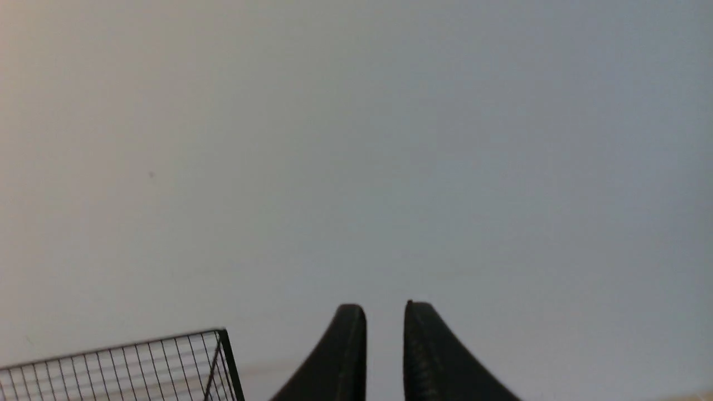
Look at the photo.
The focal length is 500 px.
What's the depth of the spot at pixel column 167, row 174 in this frame? Give it in millimetres.
Answer:
565
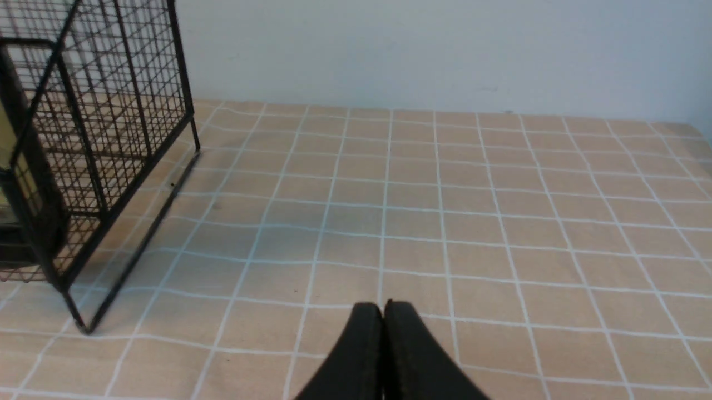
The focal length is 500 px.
What's the depth of the spot at pixel column 614, row 133 in this frame? Give it in millimetres.
Answer:
572
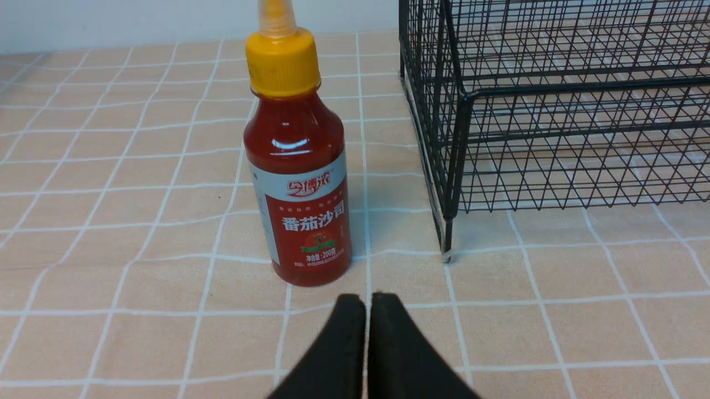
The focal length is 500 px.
What's the depth of the spot at pixel column 97, row 30 in this frame? Give it in millimetres.
Answer:
539
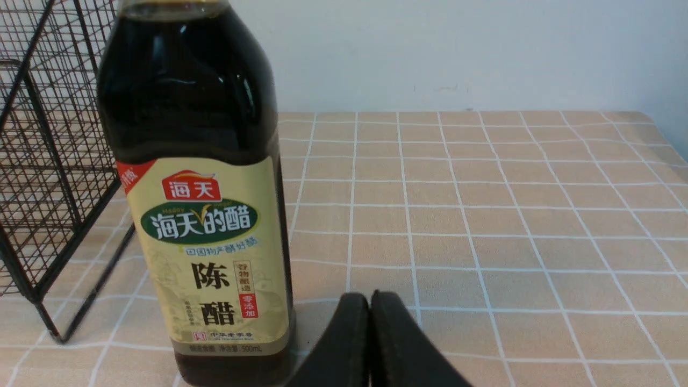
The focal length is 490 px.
What's the depth of the spot at pixel column 568, row 253 in this frame? Give it in millimetres.
Answer:
393
